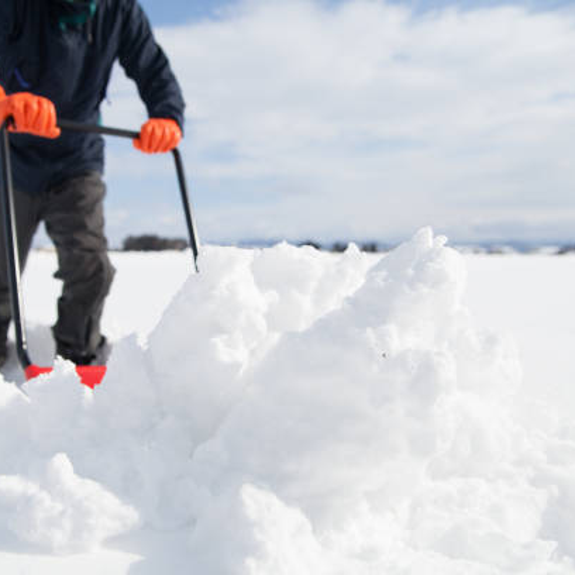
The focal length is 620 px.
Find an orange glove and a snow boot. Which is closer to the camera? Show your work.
Orange glove: at (14, 109), depth ≈ 175.1 cm
Snow boot: at (86, 357), depth ≈ 229.0 cm
Comparison: 175.1 < 229.0
Closer to the camera: orange glove
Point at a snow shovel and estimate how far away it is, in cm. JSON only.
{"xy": [11, 241], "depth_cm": 177.0}
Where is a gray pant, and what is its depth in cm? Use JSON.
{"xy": [71, 248], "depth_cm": 226.4}
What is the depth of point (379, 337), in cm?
94.9
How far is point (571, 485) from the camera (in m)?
1.02
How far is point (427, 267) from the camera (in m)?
1.00
